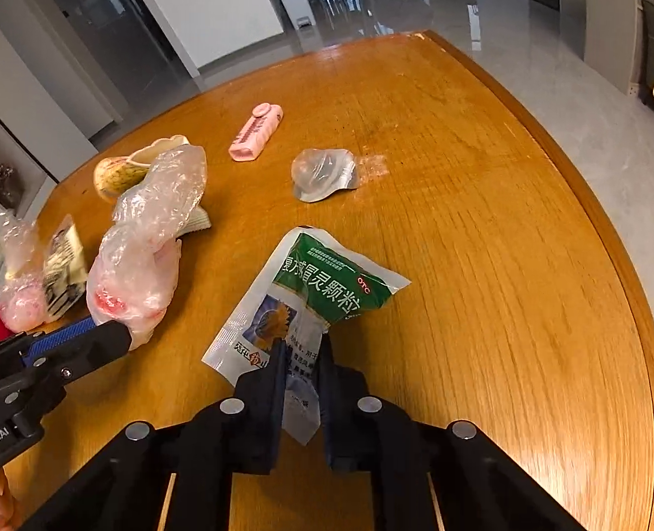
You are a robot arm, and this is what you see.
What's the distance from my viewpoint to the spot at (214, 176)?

24.1 centimeters.

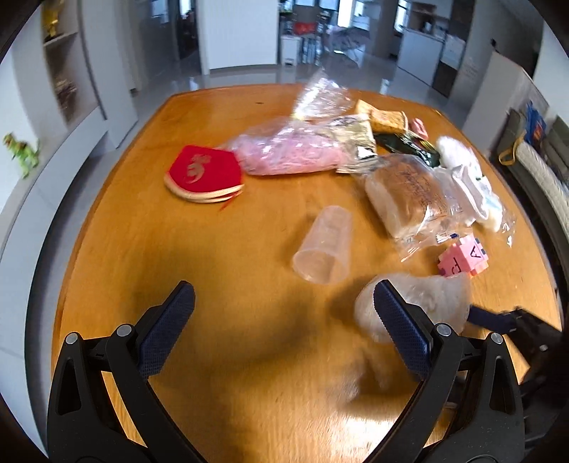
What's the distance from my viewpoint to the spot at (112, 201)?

21.4 centimeters.

